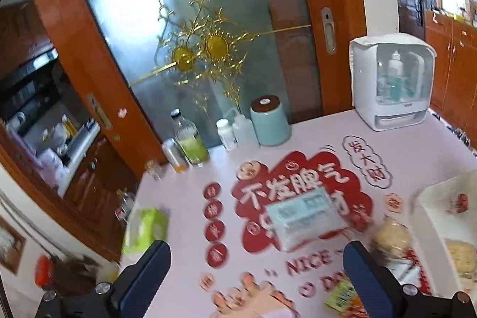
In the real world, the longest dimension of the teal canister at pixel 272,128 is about sixteen centimetres.
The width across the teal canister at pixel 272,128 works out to ten centimetres.
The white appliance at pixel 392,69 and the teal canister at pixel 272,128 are forty-two centimetres apart.
